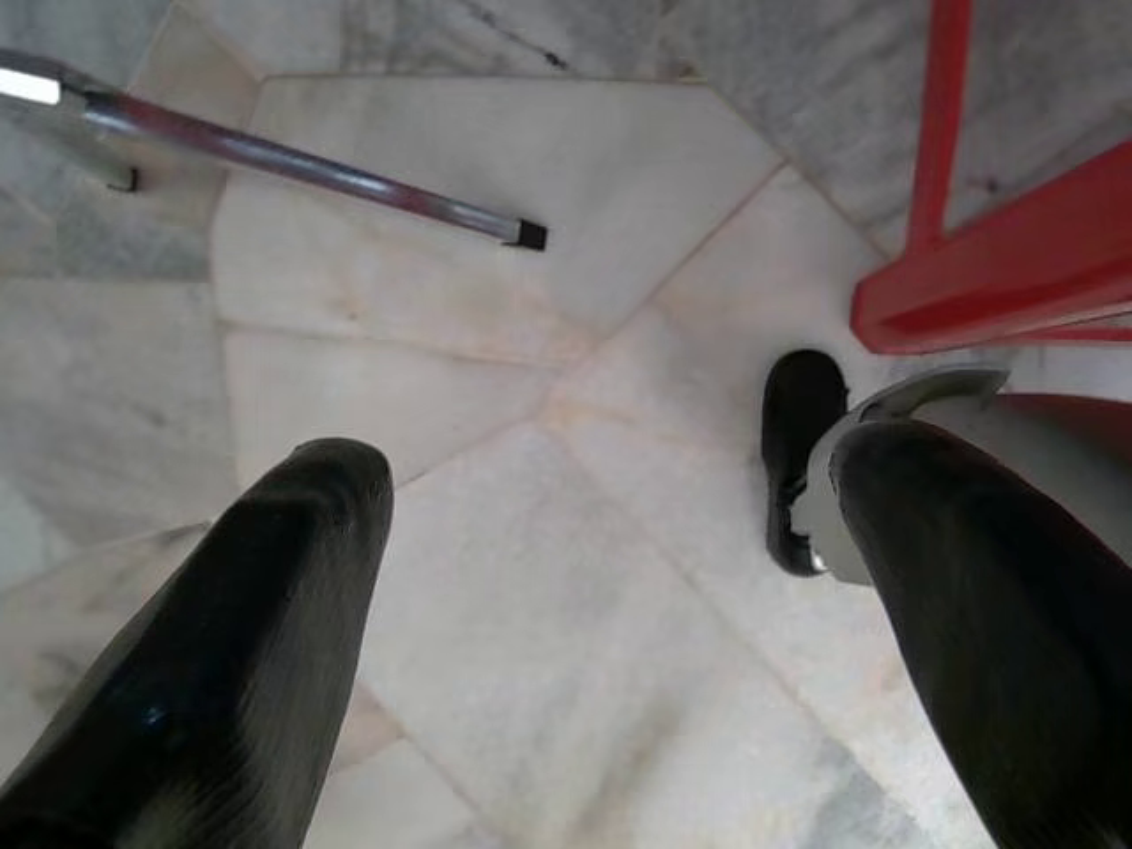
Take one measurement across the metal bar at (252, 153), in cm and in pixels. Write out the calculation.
Actual size ≈ 35.2 cm
Opposite edges: (85, 102), (543, 243)
Size in pixels = √((543 - 85)² + (243 - 102)²) = 479 px
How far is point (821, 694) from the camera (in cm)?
65.7
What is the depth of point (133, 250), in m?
0.69
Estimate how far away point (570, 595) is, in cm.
67.8
